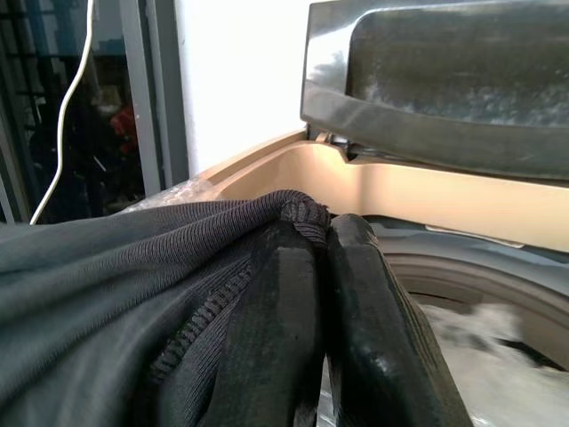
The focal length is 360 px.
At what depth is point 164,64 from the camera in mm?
694

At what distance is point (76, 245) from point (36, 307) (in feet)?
0.069

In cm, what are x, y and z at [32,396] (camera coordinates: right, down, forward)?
(-7.4, 5.6, 10.6)

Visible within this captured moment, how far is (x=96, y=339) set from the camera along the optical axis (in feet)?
0.332

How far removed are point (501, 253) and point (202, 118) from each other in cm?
58.7

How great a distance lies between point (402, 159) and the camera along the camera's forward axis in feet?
1.414

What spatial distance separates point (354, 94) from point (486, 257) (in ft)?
0.815

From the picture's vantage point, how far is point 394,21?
385 millimetres

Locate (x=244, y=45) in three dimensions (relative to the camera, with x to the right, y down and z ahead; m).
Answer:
(-0.074, -0.290, 0.653)

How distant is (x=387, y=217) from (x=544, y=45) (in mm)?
234

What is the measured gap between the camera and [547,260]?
398 mm

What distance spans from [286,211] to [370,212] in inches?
14.85

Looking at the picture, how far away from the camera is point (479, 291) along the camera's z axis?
44.5cm

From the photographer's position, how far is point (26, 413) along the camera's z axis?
0.348ft

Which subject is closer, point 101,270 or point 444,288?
point 101,270

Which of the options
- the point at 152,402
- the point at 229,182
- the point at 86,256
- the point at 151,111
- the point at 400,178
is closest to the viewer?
the point at 152,402

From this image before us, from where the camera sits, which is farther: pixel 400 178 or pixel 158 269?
pixel 400 178

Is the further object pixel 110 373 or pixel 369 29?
pixel 369 29

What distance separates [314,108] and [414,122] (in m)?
0.122

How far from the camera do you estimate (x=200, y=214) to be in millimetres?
113

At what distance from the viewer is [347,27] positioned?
1.332 feet

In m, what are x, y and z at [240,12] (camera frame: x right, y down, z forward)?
(-0.078, -0.338, 0.632)

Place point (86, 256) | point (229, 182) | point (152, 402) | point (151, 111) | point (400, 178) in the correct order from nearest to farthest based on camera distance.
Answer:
point (152, 402)
point (86, 256)
point (229, 182)
point (400, 178)
point (151, 111)
